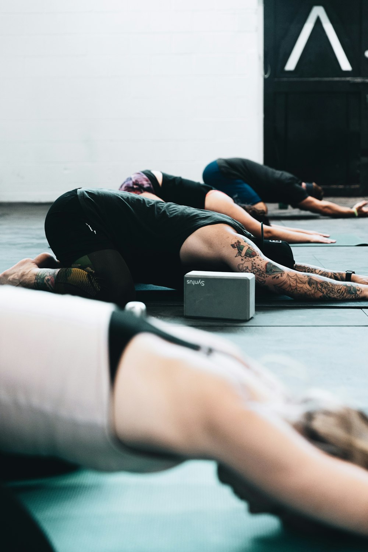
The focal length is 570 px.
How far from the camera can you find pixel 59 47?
6789 millimetres

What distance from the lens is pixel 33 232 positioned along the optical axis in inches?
192

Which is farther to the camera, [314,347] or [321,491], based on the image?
[314,347]

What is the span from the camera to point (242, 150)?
6891 mm

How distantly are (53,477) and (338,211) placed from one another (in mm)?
4754

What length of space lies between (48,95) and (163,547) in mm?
6700

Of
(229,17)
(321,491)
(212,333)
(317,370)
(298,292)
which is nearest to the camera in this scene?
(321,491)

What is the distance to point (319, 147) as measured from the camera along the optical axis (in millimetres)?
6945

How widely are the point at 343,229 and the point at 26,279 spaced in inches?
122

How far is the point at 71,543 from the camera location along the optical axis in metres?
0.97

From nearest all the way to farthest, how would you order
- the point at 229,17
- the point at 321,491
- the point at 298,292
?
the point at 321,491 < the point at 298,292 < the point at 229,17

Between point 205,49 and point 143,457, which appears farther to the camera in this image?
point 205,49

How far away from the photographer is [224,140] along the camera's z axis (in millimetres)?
6879

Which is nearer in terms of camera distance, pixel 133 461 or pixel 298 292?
pixel 133 461

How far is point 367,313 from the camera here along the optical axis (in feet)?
8.09

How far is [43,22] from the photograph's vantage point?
22.1 ft

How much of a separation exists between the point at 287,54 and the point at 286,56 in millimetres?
25

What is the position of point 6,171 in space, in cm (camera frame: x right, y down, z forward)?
(-220, -130, 711)

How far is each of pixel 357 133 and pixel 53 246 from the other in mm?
5342

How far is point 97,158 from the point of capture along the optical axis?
700cm

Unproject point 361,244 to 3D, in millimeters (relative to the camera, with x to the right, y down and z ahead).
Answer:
(1246, -219, 4031)

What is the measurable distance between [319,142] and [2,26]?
402 centimetres

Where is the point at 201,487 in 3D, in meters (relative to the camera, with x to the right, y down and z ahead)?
(0.04, 0.42, 1.14)
